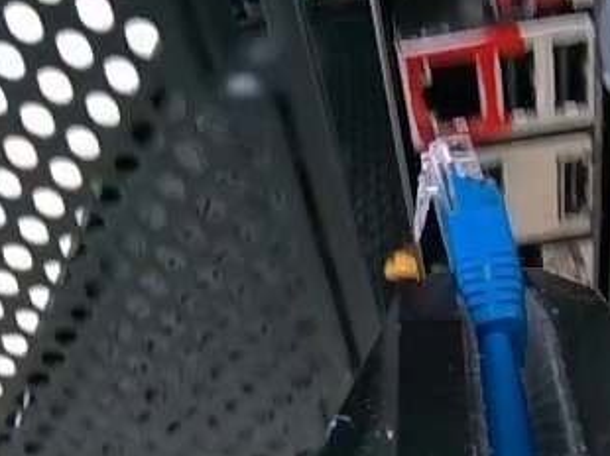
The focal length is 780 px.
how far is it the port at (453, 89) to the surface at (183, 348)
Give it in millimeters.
~79 mm
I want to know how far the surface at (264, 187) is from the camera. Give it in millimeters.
~140 mm
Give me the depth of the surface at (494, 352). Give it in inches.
~3.1 in
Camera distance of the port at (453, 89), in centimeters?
~13.0 cm
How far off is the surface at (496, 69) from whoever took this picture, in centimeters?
~12.8 cm
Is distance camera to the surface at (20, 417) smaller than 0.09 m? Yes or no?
No
